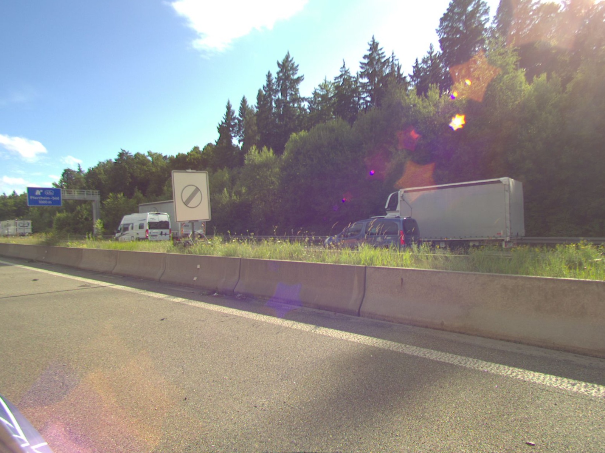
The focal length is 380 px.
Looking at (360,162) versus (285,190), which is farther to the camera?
(285,190)

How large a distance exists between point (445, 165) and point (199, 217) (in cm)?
2174

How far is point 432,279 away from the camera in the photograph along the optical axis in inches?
227

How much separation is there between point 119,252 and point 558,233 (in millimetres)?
16347

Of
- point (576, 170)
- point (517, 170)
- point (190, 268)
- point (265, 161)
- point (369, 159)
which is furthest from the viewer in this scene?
point (265, 161)

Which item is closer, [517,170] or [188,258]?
[188,258]

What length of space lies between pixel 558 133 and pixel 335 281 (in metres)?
21.5

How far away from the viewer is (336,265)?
7.02 metres

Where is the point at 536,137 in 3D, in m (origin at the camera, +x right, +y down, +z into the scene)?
(14.67, -5.42, 23.40)

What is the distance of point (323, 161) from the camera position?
32.6 m

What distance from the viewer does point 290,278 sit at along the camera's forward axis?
7.80 meters

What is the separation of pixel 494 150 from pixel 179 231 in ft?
73.5

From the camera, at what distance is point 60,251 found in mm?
17993

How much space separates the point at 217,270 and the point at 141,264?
4.14m

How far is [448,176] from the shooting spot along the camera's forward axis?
2629cm

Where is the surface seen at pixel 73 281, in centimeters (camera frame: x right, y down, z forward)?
(-706, 166, 1173)

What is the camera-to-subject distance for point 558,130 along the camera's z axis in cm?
2164

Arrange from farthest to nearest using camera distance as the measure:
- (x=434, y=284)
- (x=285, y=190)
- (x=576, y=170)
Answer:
(x=285, y=190)
(x=576, y=170)
(x=434, y=284)

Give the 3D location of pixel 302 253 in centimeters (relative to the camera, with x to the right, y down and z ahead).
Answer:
(0, 66, 929)

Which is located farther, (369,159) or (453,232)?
(369,159)

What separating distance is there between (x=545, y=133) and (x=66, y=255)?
26367mm

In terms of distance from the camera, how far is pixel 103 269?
14106 mm

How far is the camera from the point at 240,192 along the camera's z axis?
4463cm
